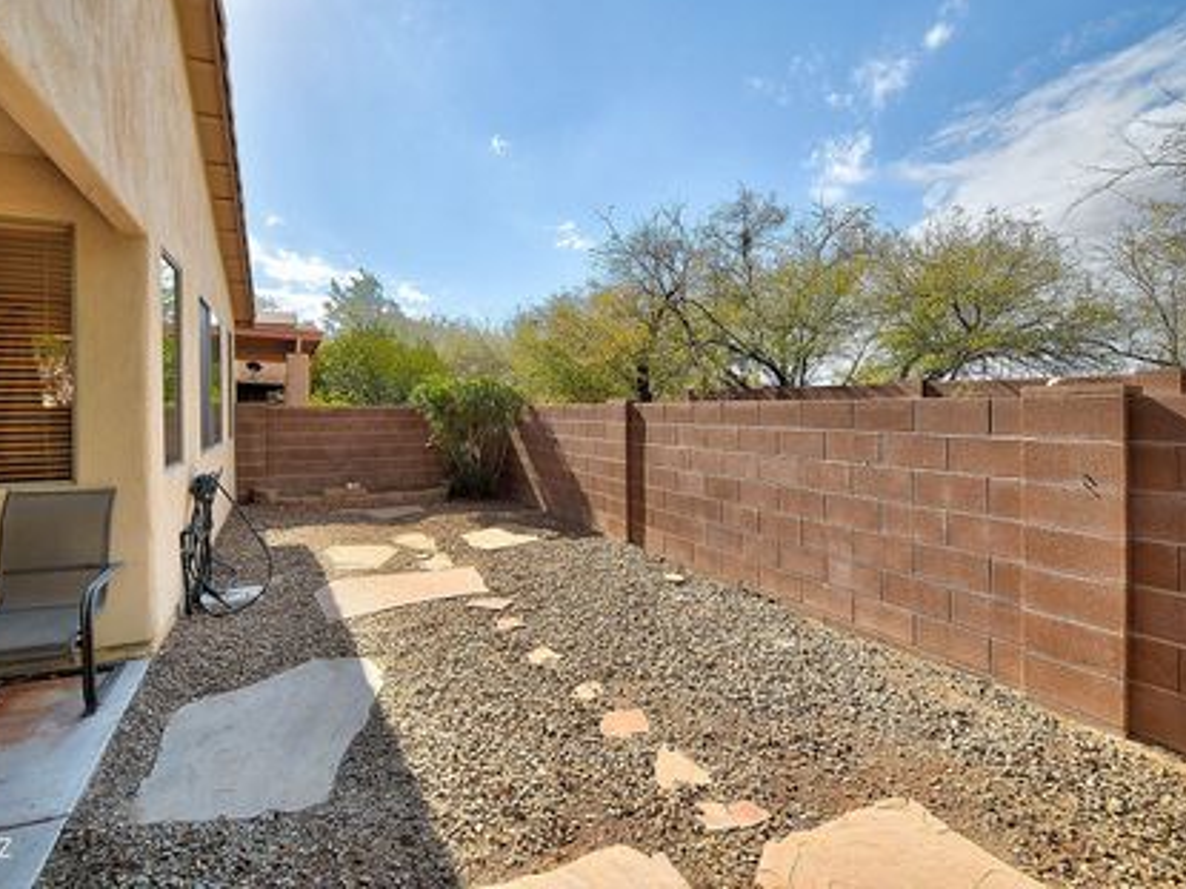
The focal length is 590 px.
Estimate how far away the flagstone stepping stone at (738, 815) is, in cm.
212.1
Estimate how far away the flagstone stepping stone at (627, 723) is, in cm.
276.2
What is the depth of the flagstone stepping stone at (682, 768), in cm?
237.7
